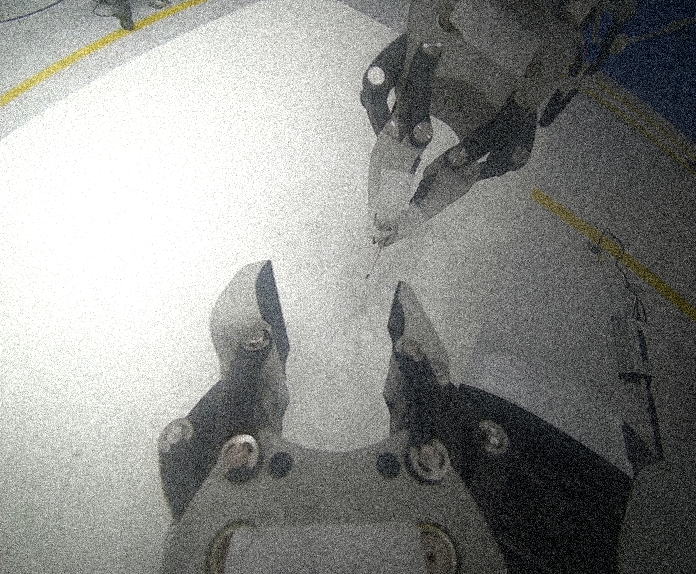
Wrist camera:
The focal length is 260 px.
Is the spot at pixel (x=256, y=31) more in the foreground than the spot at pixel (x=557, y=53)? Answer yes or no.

No.

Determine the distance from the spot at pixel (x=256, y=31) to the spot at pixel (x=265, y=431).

58.9 cm.

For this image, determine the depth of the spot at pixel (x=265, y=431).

7.1 cm.

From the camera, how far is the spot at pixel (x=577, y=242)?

126.2 cm.

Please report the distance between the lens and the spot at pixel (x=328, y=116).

36.5 cm.

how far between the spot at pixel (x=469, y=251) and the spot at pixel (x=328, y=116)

27.3 cm.

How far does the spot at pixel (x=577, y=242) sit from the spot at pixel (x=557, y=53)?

162.1 cm.

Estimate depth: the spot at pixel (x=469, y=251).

33.3 cm.

